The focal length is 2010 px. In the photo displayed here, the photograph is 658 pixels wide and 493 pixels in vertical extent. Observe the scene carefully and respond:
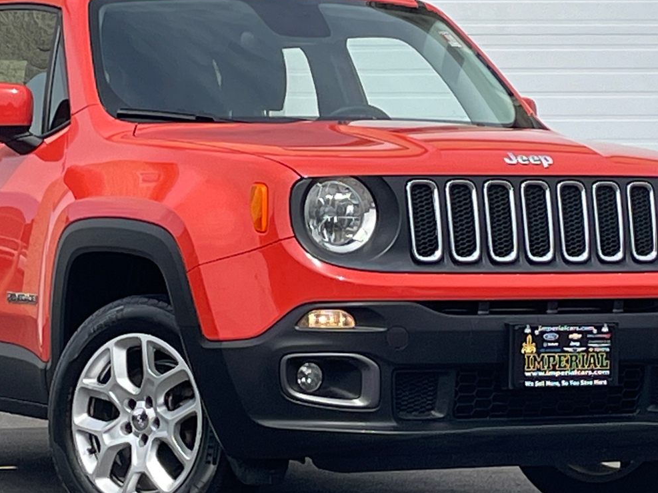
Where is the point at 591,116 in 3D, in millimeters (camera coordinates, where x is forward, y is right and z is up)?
(13219, 1717, 853)

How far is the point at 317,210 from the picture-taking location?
570cm

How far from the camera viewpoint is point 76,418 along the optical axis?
6170 millimetres

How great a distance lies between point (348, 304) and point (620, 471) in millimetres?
1703

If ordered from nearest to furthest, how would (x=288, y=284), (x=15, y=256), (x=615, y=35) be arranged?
(x=288, y=284)
(x=15, y=256)
(x=615, y=35)

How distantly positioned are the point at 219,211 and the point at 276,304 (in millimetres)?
330

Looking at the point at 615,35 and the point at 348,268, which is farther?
the point at 615,35

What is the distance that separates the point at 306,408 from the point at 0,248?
157 cm

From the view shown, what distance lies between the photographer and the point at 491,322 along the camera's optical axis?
226 inches

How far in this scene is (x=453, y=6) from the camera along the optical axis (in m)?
13.2

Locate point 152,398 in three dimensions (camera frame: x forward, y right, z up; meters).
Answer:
(6.04, -0.53, -0.46)

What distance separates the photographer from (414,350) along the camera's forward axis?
5.67m

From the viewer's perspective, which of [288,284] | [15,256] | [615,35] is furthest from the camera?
[615,35]

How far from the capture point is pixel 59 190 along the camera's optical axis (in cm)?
644

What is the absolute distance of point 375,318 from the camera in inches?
223

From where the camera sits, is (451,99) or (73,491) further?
(451,99)

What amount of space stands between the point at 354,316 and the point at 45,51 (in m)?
1.90

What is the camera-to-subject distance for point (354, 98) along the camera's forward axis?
7.06 m

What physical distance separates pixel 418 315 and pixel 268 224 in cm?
49

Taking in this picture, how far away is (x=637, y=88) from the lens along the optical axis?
1322 centimetres

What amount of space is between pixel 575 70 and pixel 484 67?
18.8 ft

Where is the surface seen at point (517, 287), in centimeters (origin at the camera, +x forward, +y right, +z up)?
(580, 54, -12)

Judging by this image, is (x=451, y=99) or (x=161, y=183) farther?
(x=451, y=99)
